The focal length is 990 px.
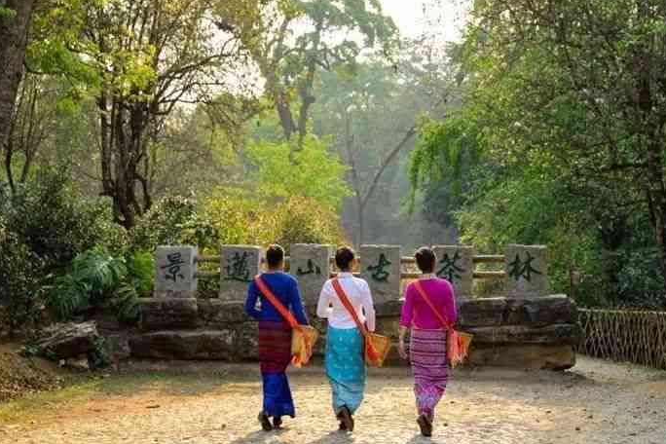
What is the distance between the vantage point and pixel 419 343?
938cm

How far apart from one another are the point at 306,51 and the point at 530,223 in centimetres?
2362

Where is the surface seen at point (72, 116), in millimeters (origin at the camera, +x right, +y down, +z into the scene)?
(-8396, -3405, 31968)

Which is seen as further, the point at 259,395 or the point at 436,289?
the point at 259,395

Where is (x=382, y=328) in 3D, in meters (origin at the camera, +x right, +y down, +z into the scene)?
(0.80, 1.73, 16.17)

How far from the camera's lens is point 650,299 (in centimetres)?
2233

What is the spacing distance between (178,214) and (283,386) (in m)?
11.4

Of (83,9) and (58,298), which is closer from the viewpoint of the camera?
(58,298)

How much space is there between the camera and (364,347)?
939 centimetres

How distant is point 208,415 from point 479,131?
14426mm

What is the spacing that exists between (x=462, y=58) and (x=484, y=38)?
91.9 inches

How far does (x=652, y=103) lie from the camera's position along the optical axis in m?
14.9

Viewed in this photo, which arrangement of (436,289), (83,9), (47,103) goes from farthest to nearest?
(47,103) > (83,9) > (436,289)

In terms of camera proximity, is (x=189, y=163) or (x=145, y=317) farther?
(x=189, y=163)

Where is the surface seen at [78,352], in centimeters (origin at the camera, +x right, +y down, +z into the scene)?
(-379, 195, 1478)

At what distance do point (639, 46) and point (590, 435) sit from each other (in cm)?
699

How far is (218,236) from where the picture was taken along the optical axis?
66.0ft

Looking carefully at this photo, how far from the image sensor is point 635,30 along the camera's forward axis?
1421cm

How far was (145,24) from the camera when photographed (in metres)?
24.2

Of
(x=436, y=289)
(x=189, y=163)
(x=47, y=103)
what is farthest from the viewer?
(x=189, y=163)

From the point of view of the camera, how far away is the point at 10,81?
1486cm

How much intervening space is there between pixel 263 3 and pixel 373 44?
22.3m

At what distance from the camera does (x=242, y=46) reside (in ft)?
81.2
